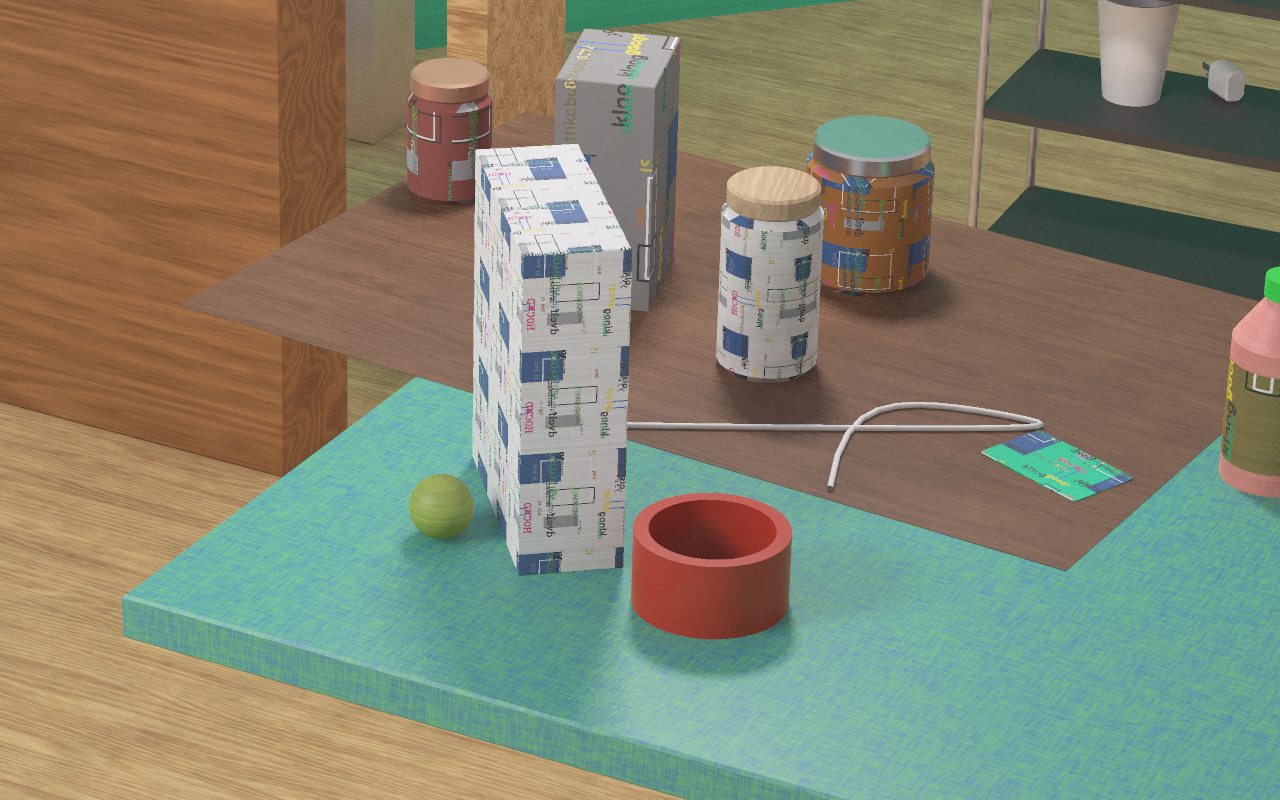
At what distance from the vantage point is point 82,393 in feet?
14.708

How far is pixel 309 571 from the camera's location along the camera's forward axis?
97.03 inches

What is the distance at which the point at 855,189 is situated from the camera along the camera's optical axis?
9.199 feet

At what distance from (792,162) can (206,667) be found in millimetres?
1463

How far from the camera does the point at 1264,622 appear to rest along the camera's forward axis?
2.439 m

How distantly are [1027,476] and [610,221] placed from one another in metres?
0.354

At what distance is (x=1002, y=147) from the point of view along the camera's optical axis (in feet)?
17.367

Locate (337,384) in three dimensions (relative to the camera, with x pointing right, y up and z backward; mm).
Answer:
(-329, 17, -4462)

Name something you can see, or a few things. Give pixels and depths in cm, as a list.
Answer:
- box (551, 358): 240.6 cm

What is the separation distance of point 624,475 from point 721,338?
0.287 metres

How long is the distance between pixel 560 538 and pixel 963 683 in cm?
26.5

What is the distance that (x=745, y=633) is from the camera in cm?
240.6

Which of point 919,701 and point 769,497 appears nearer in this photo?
point 919,701

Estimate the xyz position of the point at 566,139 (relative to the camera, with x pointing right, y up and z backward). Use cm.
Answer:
(-5.0, 17.5, -276.6)

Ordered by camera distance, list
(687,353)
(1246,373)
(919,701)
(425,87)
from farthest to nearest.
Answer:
(425,87) → (687,353) → (1246,373) → (919,701)

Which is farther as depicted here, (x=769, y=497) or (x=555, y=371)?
(x=769, y=497)

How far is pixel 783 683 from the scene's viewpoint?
2359mm

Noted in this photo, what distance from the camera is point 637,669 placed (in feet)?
7.771
